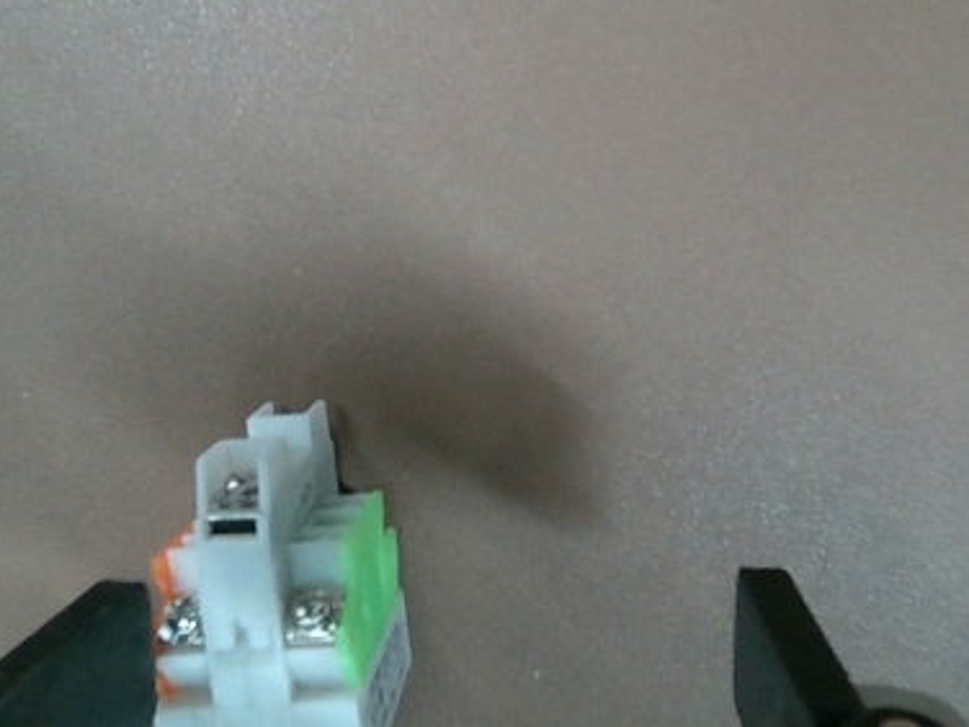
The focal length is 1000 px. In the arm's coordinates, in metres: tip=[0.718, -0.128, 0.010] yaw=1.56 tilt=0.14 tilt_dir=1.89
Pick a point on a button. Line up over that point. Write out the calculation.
Button: pixel (282, 625)
Where the gripper would land: (436, 589)
Gap right in the picture: about -0.024 m
Gap up in the picture: about 0.011 m, after correcting for the viewing angle (in raw pixels, the point is below the landing spot)
Picture right, in the arm's axes = (cos(yaw), sin(yaw)) = (cos(1.56), sin(1.56)) = (0.011, 1.000)
Picture up, in the arm's axes = (-sin(yaw), cos(yaw)) = (-1.000, 0.011)
Move = gap right * picture right + gap up * picture up = -0.024 * (0.011, 1.000) + 0.011 * (-1.000, 0.011) = (-0.011, -0.024) m
Goal = tip + move = (0.718, -0.128) + (-0.011, -0.024) = (0.707, -0.152) m
Length of the move = sqrt((-0.011)^2 + (-0.024)^2) = 0.026 m
Already lined up (within 0.02 m)? 0.026 >= 0.02, so no
